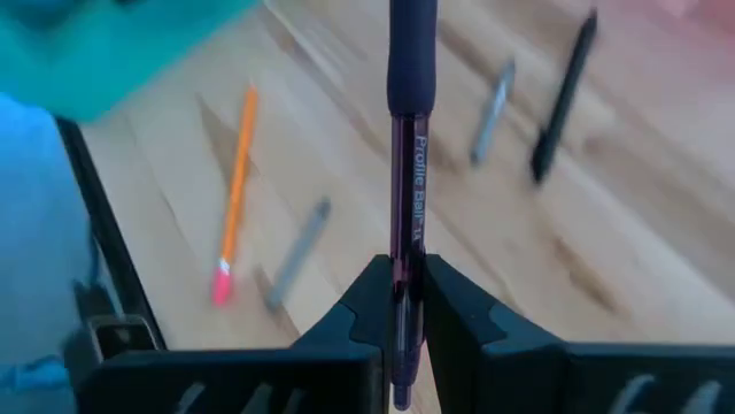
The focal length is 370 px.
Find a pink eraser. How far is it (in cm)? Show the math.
Position in the image: (223, 280)
Opposite edges: (222, 269), (222, 305)
Size in pixels = 305 - 269 = 36 px
Actual size: about 2.7 cm
Depth = focal length * actual size / size in pixels = 370 * 2.7 / 36 = 27.8 cm
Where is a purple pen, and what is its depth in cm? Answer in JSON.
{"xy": [411, 62], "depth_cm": 8.6}
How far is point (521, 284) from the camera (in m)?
0.23
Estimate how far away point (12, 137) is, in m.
0.40
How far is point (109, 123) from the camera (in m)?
0.37
